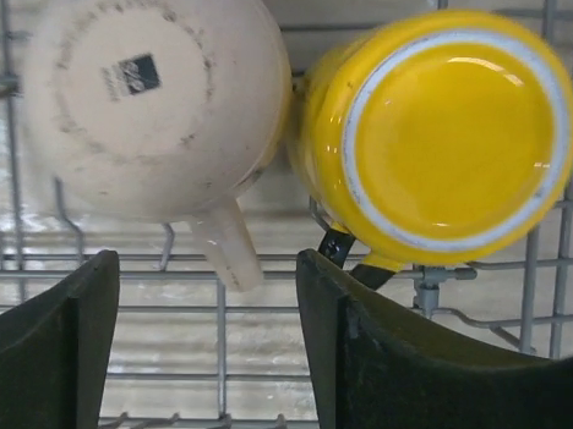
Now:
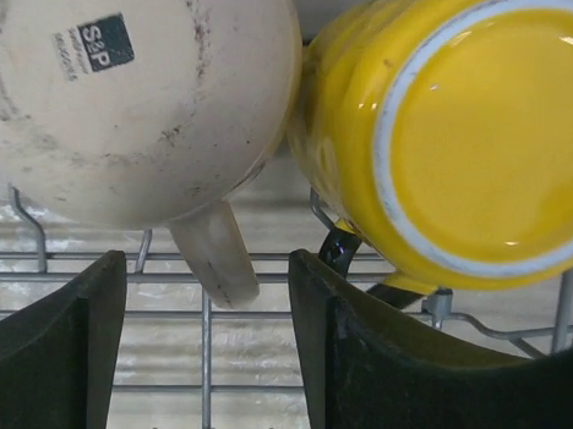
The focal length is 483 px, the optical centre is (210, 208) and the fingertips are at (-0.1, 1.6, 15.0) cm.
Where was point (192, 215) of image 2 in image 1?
[206, 208]
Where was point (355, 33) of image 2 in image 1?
[330, 63]
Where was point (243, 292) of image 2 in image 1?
[251, 277]
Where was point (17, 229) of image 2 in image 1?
[58, 238]
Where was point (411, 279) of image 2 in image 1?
[382, 256]
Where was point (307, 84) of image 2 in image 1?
[298, 105]
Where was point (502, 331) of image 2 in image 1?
[482, 321]
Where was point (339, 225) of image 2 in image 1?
[332, 226]
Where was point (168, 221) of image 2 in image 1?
[186, 214]
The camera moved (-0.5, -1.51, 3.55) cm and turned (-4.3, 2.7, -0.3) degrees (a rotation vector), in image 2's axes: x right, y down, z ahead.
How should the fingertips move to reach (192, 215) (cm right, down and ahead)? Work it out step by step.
In image 1: (206, 208)
Lens distortion: small
Without the rotation = (206, 208) rotated by (4.3, -2.7, 0.3) degrees = (183, 172)
Disparity in y = 172 − 215 = -43 px
Pixels from centre = 172 − 208 = -36 px
Depth = (focal length × move down − pixels from centre × move ahead) ÷ disparity = (483 × (-1.51) − (-36) × 3.55) ÷ (-43) = (-729.33 − (-127.8)) ÷ (-43) = -601.53 ÷ (-43) = 14.0 cm
Right of the camera = (x − centre x) × depth ÷ focal length = (192 − 210) × 14.0 ÷ 483 = -0.5 cm
Down from the camera = (y − centre y) × depth ÷ focal length = (215 − 208) × 14.0 ÷ 483 = 0.2 cm
From the fingertips = (right, down, depth) − fingertips = (-0.5, 0.2, 14.0) − (-0.1, 1.6, 15.0) = (-0.4, -1.4, -1.0) cm
Between the fingers? maybe
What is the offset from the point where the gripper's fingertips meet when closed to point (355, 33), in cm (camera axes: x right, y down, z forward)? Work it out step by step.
In image 1: (330, 63)
Lens distortion: small
Without the rotation = (330, 63) rotated by (4.3, -2.7, 0.3) degrees = (310, 25)
Disparity in x = 310 − 355 = -45 px
Pixels from centre = 310 − 210 = 100 px
Depth = (focal length × move right − pixels from centre × move ahead) ÷ disparity = (483 × (-0.5) − 100 × 3.55) ÷ (-45) = (-241.5 − 355) ÷ (-45) = -596.5 ÷ (-45) = 13.3 cm
Right of the camera = (x − centre x) × depth ÷ focal length = (355 − 210) × 13.3 ÷ 483 = 4.0 cm
Down from the camera = (y − centre y) × depth ÷ focal length = (33 − 208) × 13.3 ÷ 483 = -4.8 cm
From the fingertips = (right, down, depth) − fingertips = (4.0, -4.8, 13.3) − (-0.1, 1.6, 15.0) = (4.1, -6.4, -1.7) cm
Between the fingers? no
